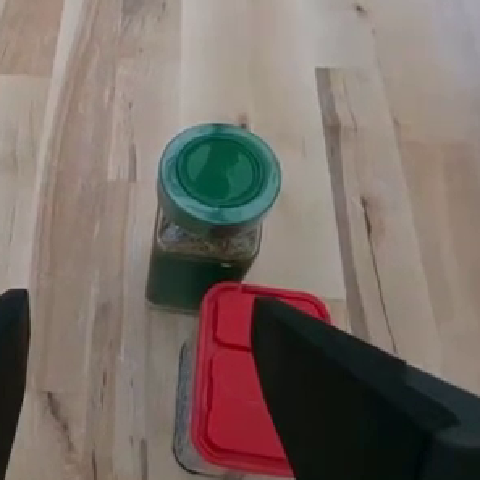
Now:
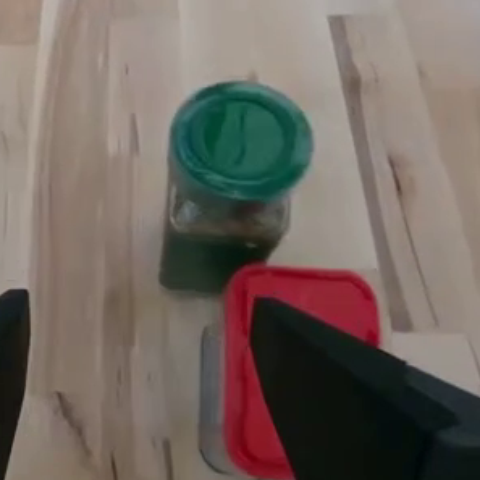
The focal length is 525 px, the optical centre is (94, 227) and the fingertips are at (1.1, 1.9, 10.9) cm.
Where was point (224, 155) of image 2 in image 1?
[207, 184]
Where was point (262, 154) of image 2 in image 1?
[240, 185]
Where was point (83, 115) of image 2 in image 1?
[87, 142]
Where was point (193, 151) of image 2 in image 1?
[179, 179]
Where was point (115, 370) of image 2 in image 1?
[101, 373]
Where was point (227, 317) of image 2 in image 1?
[201, 327]
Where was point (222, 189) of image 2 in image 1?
[203, 214]
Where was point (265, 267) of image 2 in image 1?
[237, 285]
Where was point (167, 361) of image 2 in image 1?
[149, 367]
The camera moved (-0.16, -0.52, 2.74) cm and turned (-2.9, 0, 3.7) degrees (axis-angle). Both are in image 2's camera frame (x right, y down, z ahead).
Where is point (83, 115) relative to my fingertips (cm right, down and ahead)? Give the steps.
Same point in image 1: (87, 142)
Lens distortion: small
Corrected for the turn = (87, 142) rotated by (2.9, 0, -3.7) degrees = (81, 115)
Shift in x = 81 - 83 = -2 px, too small to triangulate
Depth by eye ≈ 30.4 cm
Right of the camera = (x - centre x) × depth / focal length = (83 - 94) × 30.4 / 525 = -0.6 cm
Down from the camera = (y - centre y) × depth / focal length = (115 - 227) × 30.4 / 525 = -6.5 cm
From the fingertips = (right, down, depth) - fingertips = (-0.6, -6.5, 30.4) - (1.1, 1.9, 10.9) = (-1.7, -8.4, 19.5) cm
Is that point where the fingertips would close? no
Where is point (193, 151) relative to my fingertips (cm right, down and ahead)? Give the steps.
Same point in image 1: (179, 179)
Lens distortion: small
Corrected for the turn = (179, 179) rotated by (2.9, 0, -3.7) degrees = (175, 147)
Shift in x = 175 - 193 = -18 px
Pixels from centre = 175 - 94 = 81 px
Depth = (focal length × move right - pixels from centre × move ahead) / shift = (525 × (-0.16) - 81 × 2.74) / (-18) = (-84 - 221.94) / (-18) = -305.94 / (-18) = 17.0 cm
Right of the camera = (x - centre x) × depth / focal length = (193 - 94) × 17.0 / 525 = 3.2 cm
Down from the camera = (y - centre y) × depth / focal length = (151 - 227) × 17.0 / 525 = -2.5 cm
From the fingertips = (right, down, depth) - fingertips = (3.2, -2.5, 17.0) - (1.1, 1.9, 10.9) = (2.1, -4.4, 6.1) cm
Is that point where the fingertips would close? no
